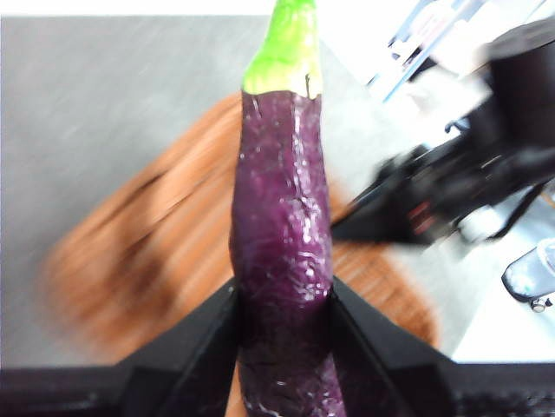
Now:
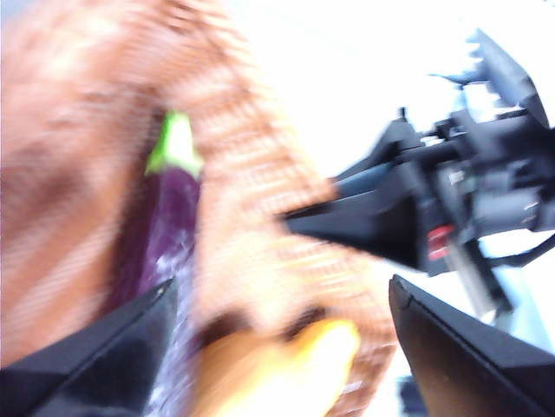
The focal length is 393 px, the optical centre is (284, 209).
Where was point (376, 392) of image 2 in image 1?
on the gripper
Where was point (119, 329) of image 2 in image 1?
on the gripper
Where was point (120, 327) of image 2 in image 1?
on the gripper
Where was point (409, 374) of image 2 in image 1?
on the gripper
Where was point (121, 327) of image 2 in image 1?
on the gripper
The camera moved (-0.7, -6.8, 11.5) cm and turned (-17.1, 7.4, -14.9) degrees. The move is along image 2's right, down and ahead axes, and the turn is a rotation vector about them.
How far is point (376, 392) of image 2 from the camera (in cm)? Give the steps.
In image 1: it moves with the camera, so can't triangulate
Estimated depth ≈ 6.0 cm
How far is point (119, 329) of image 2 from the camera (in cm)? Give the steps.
In image 1: it moves with the camera, so can't triangulate
Estimated depth ≈ 8.1 cm
